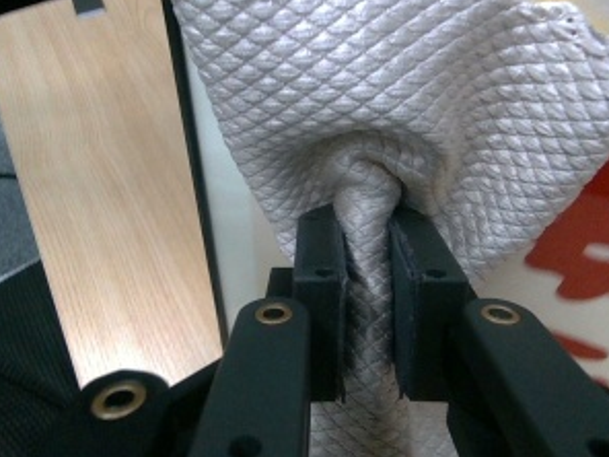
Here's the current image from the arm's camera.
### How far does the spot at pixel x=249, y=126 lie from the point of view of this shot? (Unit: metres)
The spot at pixel x=249, y=126 sits about 0.09 m away.

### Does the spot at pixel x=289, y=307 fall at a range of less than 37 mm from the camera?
Nope

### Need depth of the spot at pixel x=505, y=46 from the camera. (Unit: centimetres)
Estimated at 8 cm.

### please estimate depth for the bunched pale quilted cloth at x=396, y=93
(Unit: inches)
Around 3 in.

